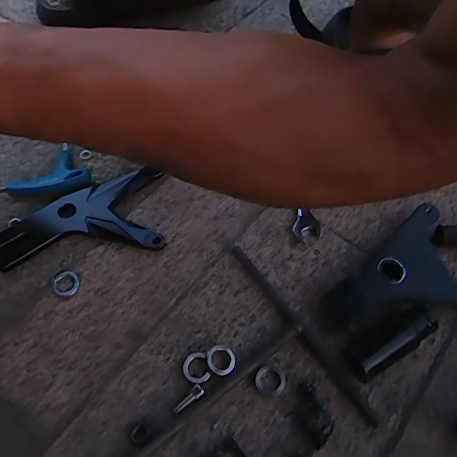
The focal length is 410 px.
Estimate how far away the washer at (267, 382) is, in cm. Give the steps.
Endpoints: (270, 364), (270, 396)
Physical size ~ 2.6 cm
Size in pixels = 396 - 364 = 32 px
Depth = focal length * physical size / size in pixels = 410 * 2.6 / 32 = 33.3 cm
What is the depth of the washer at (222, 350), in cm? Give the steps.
Endpoints: (221, 344), (221, 376)
Physical size ~ 2.6 cm
Size in pixels = 376 - 344 = 32 px
Depth = focal length * physical size / size in pixels = 410 * 2.6 / 32 = 33.3 cm
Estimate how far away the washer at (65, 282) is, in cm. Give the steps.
Endpoints: (66, 269), (66, 298)
Physical size ~ 2.5 cm
Size in pixels = 298 - 269 = 29 px
Depth = focal length * physical size / size in pixels = 410 * 2.5 / 29 = 35.3 cm
